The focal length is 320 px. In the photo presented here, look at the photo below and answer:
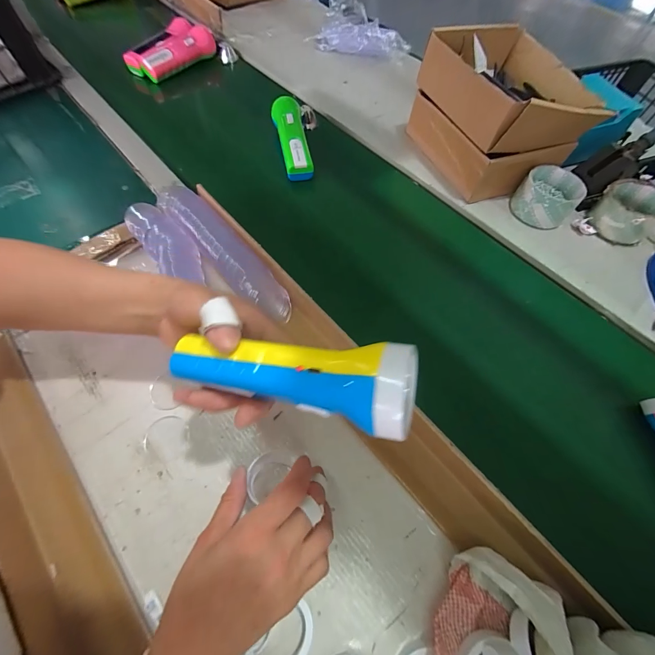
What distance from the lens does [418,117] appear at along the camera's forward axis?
21.90 inches

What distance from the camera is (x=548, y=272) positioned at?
46.0 centimetres

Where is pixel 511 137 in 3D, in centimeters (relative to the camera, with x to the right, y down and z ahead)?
(24.9, -25.8, 43.4)

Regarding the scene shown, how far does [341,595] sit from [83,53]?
1.771 metres

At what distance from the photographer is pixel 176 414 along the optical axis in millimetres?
341

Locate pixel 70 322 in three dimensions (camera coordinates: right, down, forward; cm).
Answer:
(-21.9, -0.4, 27.3)

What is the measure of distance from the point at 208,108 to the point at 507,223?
31.88 inches

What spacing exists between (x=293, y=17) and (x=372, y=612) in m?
1.227

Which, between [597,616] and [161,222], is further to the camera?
[161,222]

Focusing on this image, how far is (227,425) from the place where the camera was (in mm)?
335

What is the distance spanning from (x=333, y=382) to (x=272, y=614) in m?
0.167

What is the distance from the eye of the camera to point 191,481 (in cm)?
31.2

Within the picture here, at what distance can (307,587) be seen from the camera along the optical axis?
0.760ft

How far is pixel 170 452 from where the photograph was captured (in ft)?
1.064

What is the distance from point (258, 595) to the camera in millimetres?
204

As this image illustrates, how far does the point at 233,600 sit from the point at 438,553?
185 millimetres

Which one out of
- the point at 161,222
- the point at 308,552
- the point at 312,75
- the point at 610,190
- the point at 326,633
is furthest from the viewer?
the point at 312,75

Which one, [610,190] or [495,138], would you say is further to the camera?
[610,190]

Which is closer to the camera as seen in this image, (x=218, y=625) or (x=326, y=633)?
(x=218, y=625)

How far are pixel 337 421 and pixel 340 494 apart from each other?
0.225 ft

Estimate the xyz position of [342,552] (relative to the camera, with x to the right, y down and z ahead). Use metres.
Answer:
(0.014, 0.202, 0.287)

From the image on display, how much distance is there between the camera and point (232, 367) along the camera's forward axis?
0.204m

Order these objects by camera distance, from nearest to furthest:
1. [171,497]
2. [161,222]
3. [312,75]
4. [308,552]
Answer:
[308,552] < [171,497] < [161,222] < [312,75]
